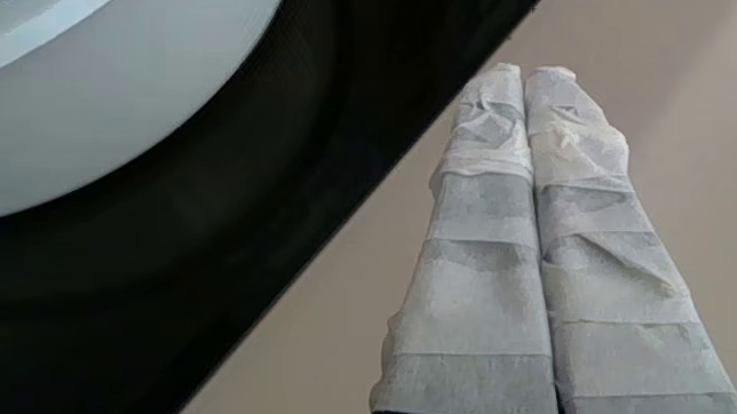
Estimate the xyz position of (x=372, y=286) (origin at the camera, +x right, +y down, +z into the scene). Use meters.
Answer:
(0.003, 0.035, 0.335)

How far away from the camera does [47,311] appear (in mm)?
345

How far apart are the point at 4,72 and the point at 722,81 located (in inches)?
12.03

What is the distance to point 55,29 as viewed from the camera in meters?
0.237

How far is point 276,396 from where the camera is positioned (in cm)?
32.2

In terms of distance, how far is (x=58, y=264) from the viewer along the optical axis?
1.157 feet

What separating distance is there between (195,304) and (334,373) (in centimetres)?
6.9

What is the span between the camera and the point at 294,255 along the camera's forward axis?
1.127 feet

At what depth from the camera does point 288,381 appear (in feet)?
1.059

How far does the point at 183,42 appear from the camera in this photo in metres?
0.306

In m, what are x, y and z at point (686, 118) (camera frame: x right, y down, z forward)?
(0.153, -0.042, 0.339)

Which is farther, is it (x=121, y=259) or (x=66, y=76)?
(x=121, y=259)

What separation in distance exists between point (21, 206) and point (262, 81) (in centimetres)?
12.0

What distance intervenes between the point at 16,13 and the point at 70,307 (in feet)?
0.493

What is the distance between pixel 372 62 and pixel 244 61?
2.55 inches

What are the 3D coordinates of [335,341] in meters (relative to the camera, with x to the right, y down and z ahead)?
(-0.012, 0.057, 0.327)

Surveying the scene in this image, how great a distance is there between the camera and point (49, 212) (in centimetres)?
36.1

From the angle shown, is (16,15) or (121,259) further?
(121,259)

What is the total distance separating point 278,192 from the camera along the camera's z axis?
0.356m

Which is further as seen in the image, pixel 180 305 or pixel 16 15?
pixel 180 305

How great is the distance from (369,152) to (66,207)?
140 mm
